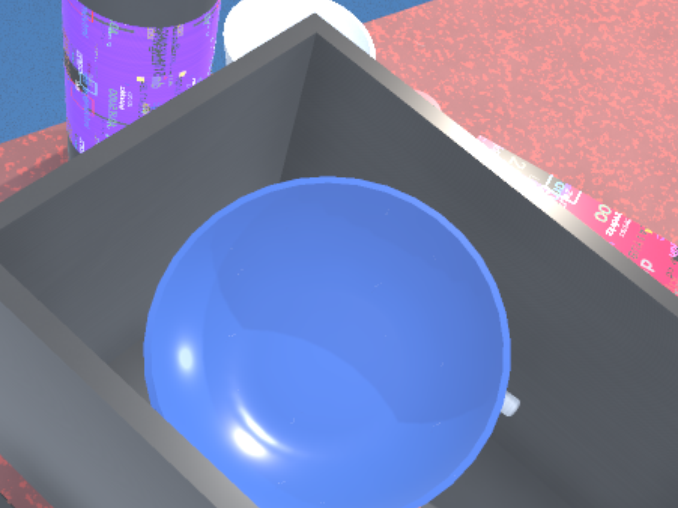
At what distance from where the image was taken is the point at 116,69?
18.24 inches

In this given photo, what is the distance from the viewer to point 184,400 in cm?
38.3

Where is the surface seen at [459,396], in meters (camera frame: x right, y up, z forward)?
(0.050, -0.059, 0.389)

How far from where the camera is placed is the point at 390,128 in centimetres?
43.7

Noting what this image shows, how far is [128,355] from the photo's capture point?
19.96 inches

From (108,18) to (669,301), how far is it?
27.9cm

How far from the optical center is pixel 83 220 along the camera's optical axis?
0.382 m

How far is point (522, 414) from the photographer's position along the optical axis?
1.612 ft

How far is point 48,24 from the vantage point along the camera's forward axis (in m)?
1.683

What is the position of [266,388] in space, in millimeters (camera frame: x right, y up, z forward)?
(-31, -57, 401)

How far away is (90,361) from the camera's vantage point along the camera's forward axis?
31.8 cm

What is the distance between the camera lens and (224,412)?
0.392m

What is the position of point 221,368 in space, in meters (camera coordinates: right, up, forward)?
(-0.050, -0.049, 0.401)

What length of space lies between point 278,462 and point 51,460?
0.328ft
